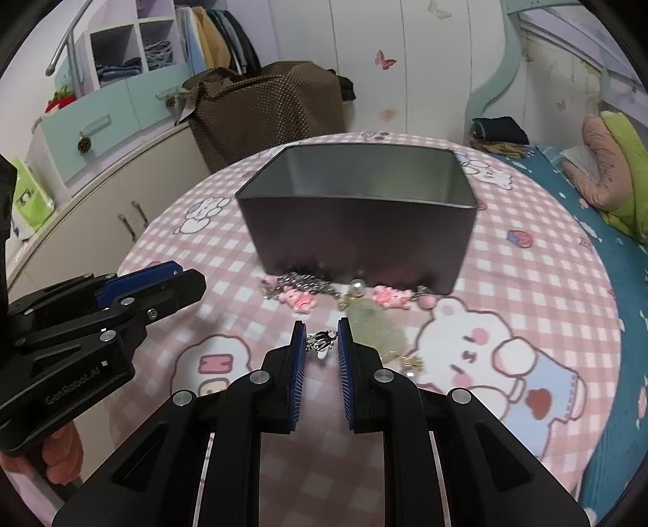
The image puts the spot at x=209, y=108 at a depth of 29.5 inches.
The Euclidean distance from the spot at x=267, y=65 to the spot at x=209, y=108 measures 26.6 inches.
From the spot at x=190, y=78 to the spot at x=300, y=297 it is 46.3 inches.
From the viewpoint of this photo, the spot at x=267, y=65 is 42.7 inches away.
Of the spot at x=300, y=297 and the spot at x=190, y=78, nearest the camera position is the spot at x=300, y=297.
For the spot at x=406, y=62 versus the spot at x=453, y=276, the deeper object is the spot at x=406, y=62.
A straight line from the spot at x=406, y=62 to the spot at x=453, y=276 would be 59.7 inches long.
